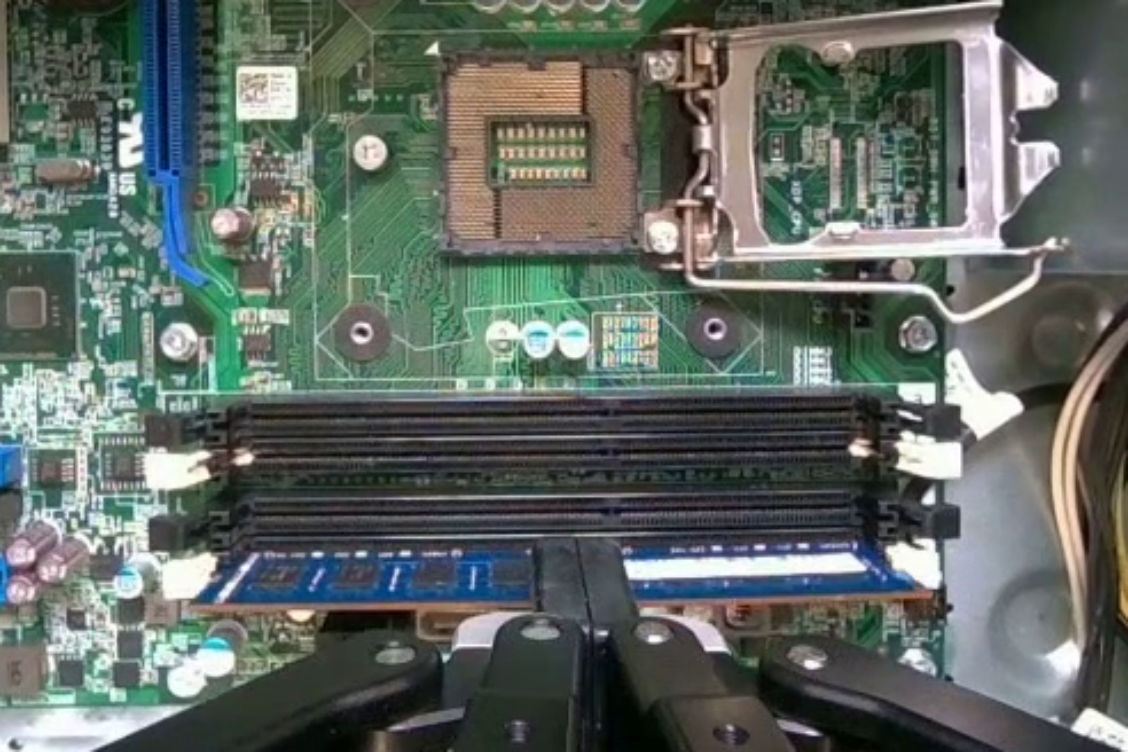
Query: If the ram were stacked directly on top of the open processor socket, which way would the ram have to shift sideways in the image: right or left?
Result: right
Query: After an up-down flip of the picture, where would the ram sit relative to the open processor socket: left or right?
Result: left
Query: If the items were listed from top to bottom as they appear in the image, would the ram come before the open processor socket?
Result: no
